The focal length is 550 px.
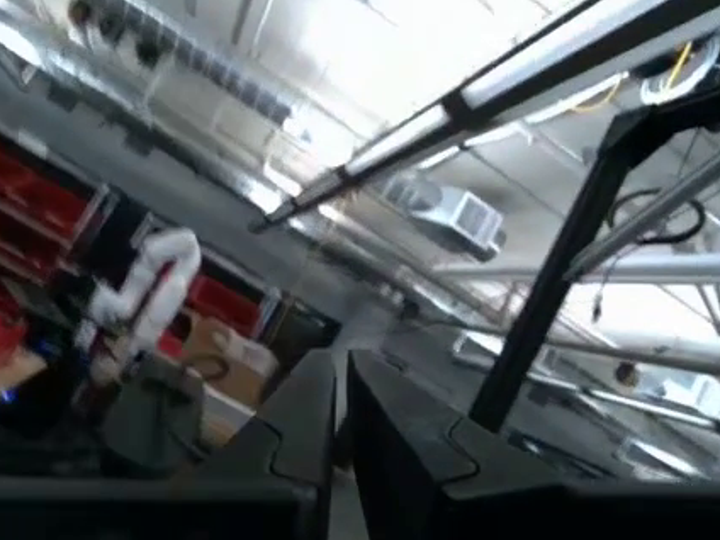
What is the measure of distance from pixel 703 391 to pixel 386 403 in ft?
16.439

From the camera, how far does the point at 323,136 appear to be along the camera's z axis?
13.227 feet

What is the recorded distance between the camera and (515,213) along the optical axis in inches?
162.92

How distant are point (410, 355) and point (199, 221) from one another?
2.346 metres

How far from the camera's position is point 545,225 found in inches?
160.47

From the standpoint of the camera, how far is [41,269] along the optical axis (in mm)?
3706

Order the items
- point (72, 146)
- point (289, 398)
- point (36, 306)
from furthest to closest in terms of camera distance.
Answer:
1. point (72, 146)
2. point (36, 306)
3. point (289, 398)

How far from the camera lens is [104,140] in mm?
4555

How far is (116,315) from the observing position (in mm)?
2039

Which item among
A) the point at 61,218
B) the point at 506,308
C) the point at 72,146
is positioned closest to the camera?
the point at 61,218

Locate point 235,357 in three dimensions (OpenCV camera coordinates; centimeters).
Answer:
(-60.2, 42.0, 258.3)

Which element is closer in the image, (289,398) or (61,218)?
(289,398)

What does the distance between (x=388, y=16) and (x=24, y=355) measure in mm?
2477

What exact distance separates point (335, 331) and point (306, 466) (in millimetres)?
5168

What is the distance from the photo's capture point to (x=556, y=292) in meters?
0.790

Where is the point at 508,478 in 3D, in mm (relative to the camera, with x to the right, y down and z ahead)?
(16, 22, 61)

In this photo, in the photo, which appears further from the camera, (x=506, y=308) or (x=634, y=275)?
(x=506, y=308)

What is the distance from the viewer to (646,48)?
130.4 cm

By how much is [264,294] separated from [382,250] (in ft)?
3.952

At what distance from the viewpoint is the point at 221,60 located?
376.9 centimetres

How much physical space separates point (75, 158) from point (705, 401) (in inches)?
207.45

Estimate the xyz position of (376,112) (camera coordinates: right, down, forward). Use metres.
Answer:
(0.098, -1.068, 3.803)

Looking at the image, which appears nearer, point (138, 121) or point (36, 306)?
point (36, 306)
